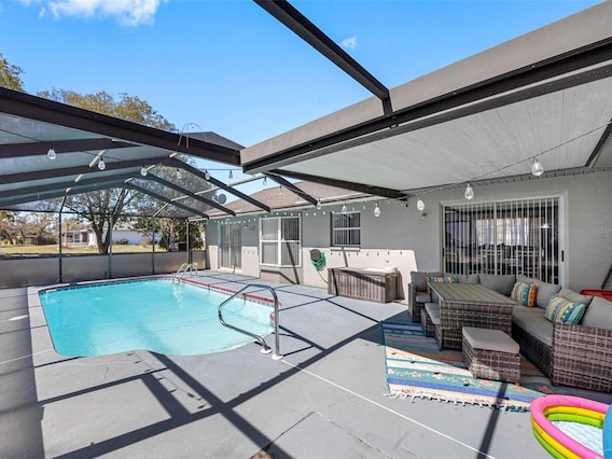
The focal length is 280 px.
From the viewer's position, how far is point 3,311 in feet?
21.2

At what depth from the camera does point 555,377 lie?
3.42m

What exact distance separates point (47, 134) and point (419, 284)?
7345 mm

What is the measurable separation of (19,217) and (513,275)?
64.2ft

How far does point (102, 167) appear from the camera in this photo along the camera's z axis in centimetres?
494

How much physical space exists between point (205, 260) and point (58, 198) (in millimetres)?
7116

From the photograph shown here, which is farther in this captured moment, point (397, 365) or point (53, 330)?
point (53, 330)

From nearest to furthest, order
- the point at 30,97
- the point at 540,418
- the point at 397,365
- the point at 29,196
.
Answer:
the point at 540,418, the point at 30,97, the point at 397,365, the point at 29,196

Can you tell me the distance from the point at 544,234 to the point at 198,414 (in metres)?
7.23

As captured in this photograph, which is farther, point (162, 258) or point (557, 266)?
point (162, 258)

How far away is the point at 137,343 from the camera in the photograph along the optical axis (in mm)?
5659

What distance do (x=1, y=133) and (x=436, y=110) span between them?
5.57 m

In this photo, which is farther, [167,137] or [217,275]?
[217,275]

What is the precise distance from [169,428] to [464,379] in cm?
329

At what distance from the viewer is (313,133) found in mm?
3664

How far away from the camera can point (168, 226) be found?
15793mm

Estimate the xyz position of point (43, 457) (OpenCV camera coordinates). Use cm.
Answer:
(-206, 179, 212)

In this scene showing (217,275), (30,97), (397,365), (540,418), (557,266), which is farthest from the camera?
(217,275)

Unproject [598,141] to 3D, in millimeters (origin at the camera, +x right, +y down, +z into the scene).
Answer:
(3866, -1162, 3901)

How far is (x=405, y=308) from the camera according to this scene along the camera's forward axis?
6992 millimetres

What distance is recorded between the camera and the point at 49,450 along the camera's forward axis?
7.16ft

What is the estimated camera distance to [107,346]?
5.55 meters

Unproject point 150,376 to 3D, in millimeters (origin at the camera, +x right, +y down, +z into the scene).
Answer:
(-1929, 1819, 3392)
